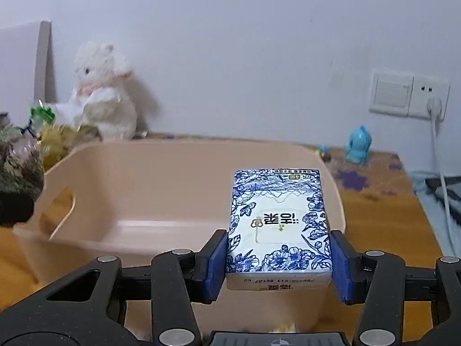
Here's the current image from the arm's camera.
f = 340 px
(1) Test: the blue-and-white floral tissue pack located at x=277, y=231 width greater than 10 centimeters? Return a boolean.
Solution: False
(2) I'd like the distance from the camera to the blue-and-white floral tissue pack located at x=277, y=231.
Solution: Roughly 13.5 centimeters
